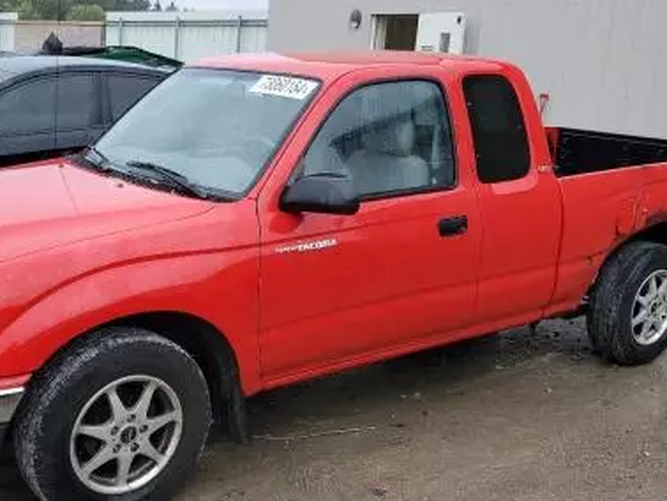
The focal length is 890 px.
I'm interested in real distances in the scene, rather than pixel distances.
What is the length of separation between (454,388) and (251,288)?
6.41 feet

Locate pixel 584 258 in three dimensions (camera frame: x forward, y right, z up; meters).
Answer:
(5.19, 1.42, -0.05)

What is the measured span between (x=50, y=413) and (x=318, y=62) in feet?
7.08

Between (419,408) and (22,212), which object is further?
(419,408)

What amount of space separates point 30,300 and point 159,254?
53 cm

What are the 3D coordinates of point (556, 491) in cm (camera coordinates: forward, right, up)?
(403, 100, -108)

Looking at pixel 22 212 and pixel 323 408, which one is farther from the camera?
pixel 323 408

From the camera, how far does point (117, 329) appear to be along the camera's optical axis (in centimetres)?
339

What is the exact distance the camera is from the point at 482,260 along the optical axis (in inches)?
179

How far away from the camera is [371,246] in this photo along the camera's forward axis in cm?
404

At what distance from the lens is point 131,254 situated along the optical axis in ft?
11.0

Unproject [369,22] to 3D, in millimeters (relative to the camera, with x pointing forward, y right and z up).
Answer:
(15625, 607, 3913)

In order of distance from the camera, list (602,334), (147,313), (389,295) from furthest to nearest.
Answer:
(602,334) > (389,295) > (147,313)

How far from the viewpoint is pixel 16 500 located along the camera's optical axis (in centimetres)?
362

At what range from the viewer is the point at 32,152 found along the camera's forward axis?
21.5 ft

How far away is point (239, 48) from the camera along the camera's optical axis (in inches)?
869

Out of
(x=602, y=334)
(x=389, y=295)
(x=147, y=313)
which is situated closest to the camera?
(x=147, y=313)

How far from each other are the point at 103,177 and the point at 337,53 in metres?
1.47

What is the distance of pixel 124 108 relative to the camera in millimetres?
7107

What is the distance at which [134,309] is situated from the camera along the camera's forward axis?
3.35 meters

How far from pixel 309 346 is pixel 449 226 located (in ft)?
3.04

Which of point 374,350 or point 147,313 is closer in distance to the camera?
point 147,313

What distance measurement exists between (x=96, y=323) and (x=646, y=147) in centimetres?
452
